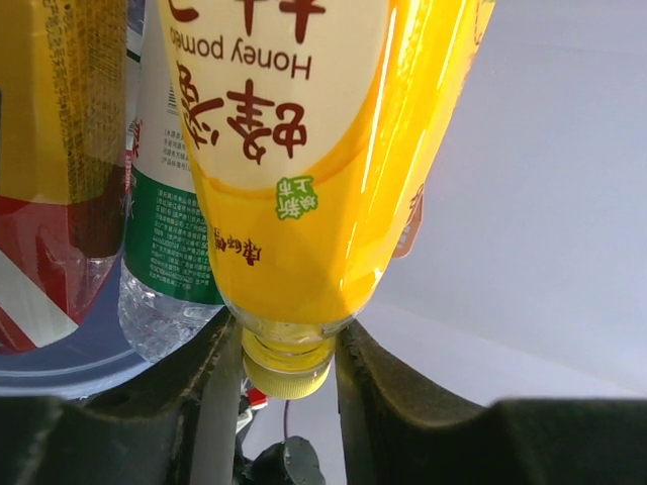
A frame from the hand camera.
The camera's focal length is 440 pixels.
> For this image, determine the depth of the yellow cap at (286, 378). Say it as you would aloud.
twelve centimetres
> Along the viewing direction, how far away is the spot at (208, 26)? Say it as you would aloud.
seven centimetres
> Which is the more faraway one, the spot at (327, 61) or the spot at (194, 274)?
the spot at (194, 274)
> What's the depth to the spot at (15, 341)? Say it as you would aloud.
twelve centimetres
> Give me the direct distance from the green label at (172, 238) to the yellow cap at (286, 378). Say it as you would aloud.
six centimetres
